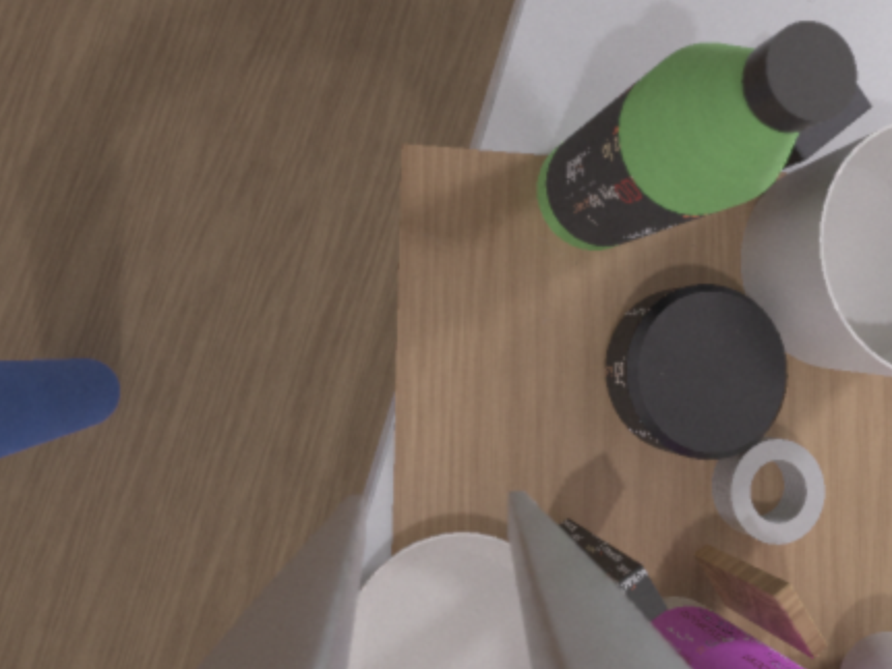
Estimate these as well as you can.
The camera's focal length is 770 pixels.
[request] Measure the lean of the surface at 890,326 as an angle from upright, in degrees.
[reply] 90
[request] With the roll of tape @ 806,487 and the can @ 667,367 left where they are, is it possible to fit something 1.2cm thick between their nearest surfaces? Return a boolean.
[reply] false
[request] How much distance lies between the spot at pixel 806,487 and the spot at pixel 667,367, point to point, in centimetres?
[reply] 10.5
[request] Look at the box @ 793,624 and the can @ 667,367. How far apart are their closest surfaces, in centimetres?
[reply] 4.8
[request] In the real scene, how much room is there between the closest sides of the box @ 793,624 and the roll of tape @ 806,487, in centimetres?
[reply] 1.5
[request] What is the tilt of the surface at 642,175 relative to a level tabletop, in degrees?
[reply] 90
